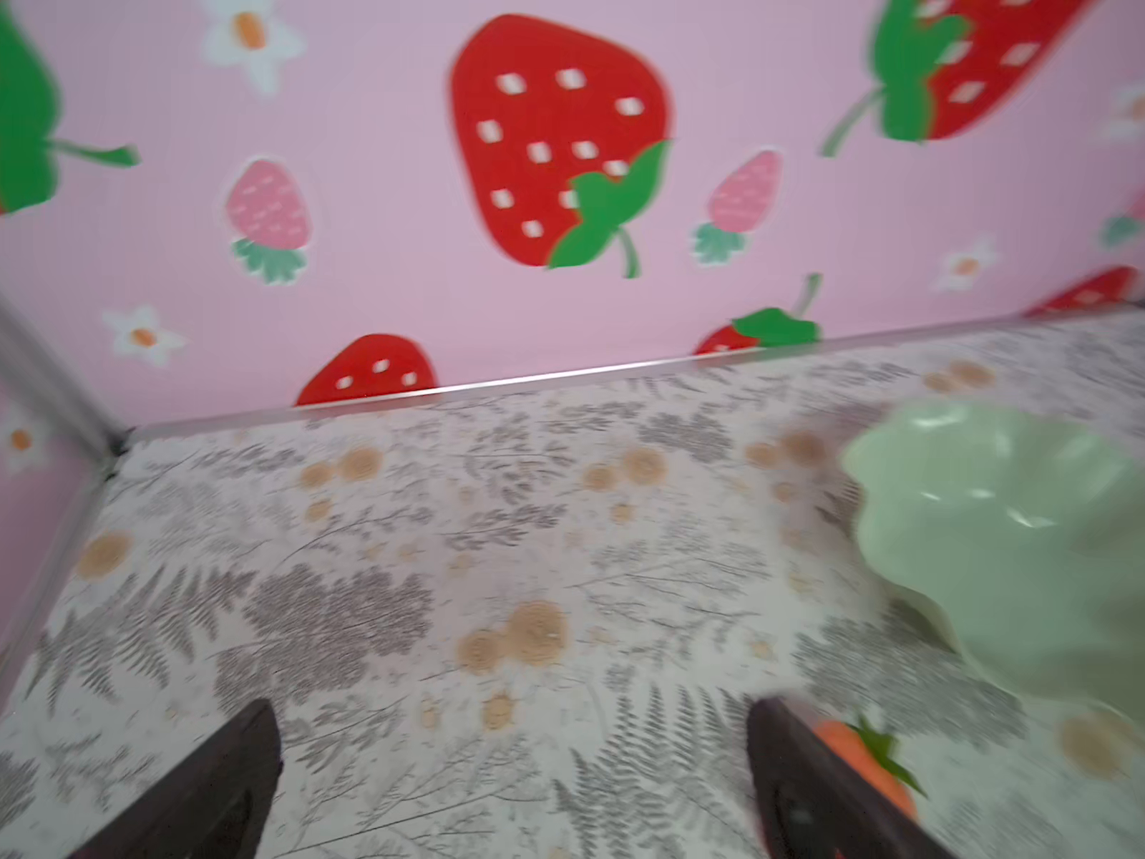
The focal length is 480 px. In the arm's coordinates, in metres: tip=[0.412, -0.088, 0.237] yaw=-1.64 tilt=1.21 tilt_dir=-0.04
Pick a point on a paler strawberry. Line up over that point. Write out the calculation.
Paler strawberry: pixel (268, 212)
Where the gripper would land: (548, 849)
Gap right in the image: about -0.179 m
Gap up in the image: about 0.320 m
Image right, in the arm's axes = (cos(yaw), sin(yaw)) = (cos(-1.64), sin(-1.64)) = (-0.069, -0.998)
Image up, in the arm's axes = (-sin(yaw), cos(yaw)) = (0.998, -0.069)
Move = gap right * image right + gap up * image up = -0.179 * (-0.069, -0.998) + 0.320 * (0.998, -0.069) = (0.332, 0.157) m
Target = tip + move = (0.412, -0.088) + (0.332, 0.157) = (0.744, 0.069) m
Distance to move = sqrt(0.332^2 + 0.157^2) = 0.367 m
Lined up already (within 0.02 m)? 0.367 >= 0.02, so no
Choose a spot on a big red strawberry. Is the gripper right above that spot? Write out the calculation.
Big red strawberry: pixel (559, 102)
Where the gripper would land: (548, 849)
Gap right in the image: about 0.031 m
Gap up in the image: about 0.359 m
Image right, in the arm's axes = (cos(yaw), sin(yaw)) = (cos(-1.64), sin(-1.64)) = (-0.069, -0.998)
Image up, in the arm's axes = (-sin(yaw), cos(yaw)) = (0.998, -0.069)
Move = gap right * image right + gap up * image up = 0.031 * (-0.069, -0.998) + 0.359 * (0.998, -0.069) = (0.356, -0.056) m
Target = tip + move = (0.412, -0.088) + (0.356, -0.056) = (0.768, -0.144) m
Distance to move = sqrt(0.356^2 + (-0.056)^2) = 0.360 m
Lined up (within 0.02 m)? 0.360 >= 0.02, so no
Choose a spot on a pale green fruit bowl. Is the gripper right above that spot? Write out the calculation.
Pale green fruit bowl: pixel (1055, 556)
Where the gripper would land: (548, 849)
Gap right in the image: about 0.360 m
Gap up in the image: about 0.142 m
Image right, in the arm's axes = (cos(yaw), sin(yaw)) = (cos(-1.64), sin(-1.64)) = (-0.069, -0.998)
Image up, in the arm's axes = (-sin(yaw), cos(yaw)) = (0.998, -0.069)
Move = gap right * image right + gap up * image up = 0.360 * (-0.069, -0.998) + 0.142 * (0.998, -0.069) = (0.117, -0.369) m
Target = tip + move = (0.412, -0.088) + (0.117, -0.369) = (0.529, -0.457) m
Distance to move = sqrt(0.117^2 + (-0.369)^2) = 0.387 m
Lined up (within 0.02 m)? 0.387 >= 0.02, so no
